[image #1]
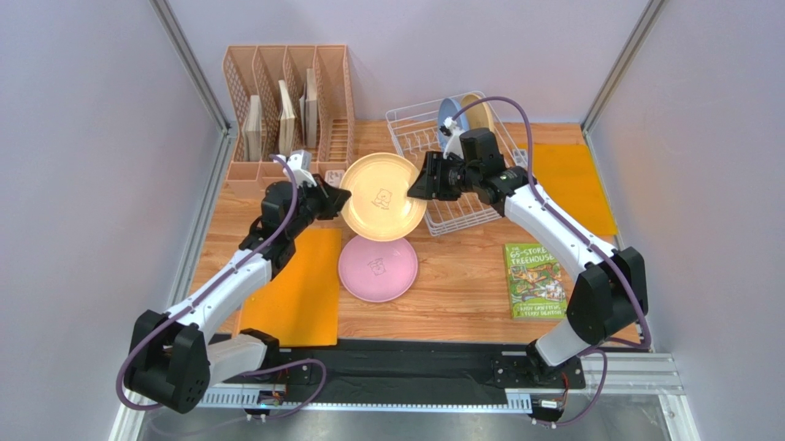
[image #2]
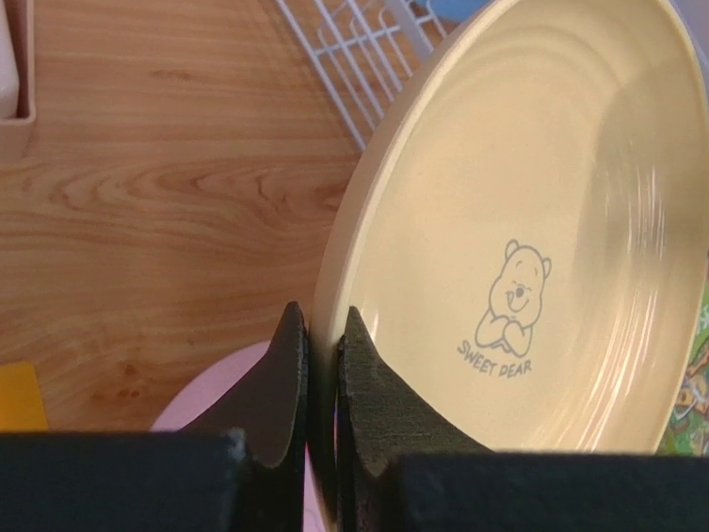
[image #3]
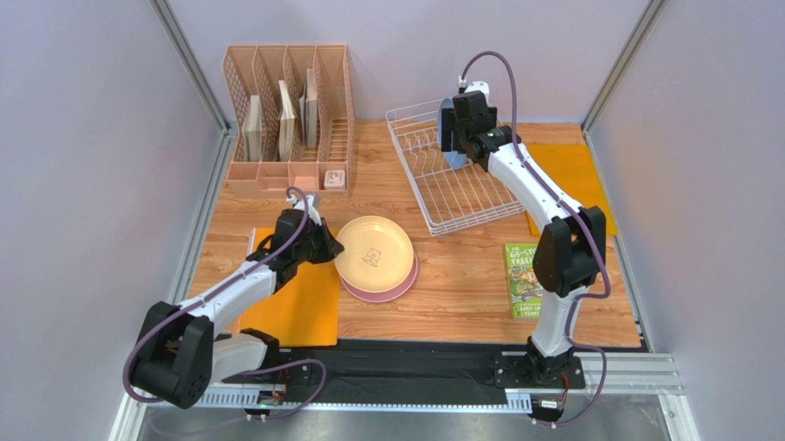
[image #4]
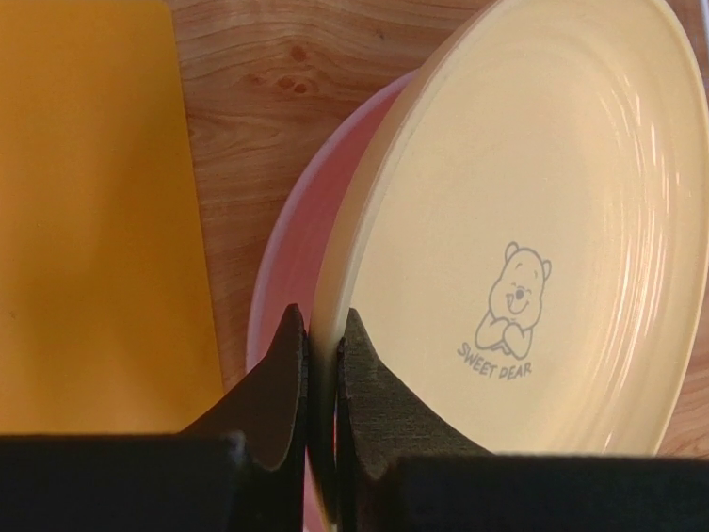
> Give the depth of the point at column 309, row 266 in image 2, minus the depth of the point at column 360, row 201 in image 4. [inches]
9.9
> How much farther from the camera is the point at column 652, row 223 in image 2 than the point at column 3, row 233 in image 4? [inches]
2.6
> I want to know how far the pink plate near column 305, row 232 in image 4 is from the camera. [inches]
7.2
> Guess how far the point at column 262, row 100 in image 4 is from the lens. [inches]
7.8
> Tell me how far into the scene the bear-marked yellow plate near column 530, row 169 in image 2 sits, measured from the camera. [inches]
7.3
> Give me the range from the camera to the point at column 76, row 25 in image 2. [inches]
12.7
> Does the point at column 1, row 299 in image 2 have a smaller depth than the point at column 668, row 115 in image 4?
No.
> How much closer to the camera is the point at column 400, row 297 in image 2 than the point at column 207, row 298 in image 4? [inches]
1.4
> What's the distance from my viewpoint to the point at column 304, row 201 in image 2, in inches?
15.0
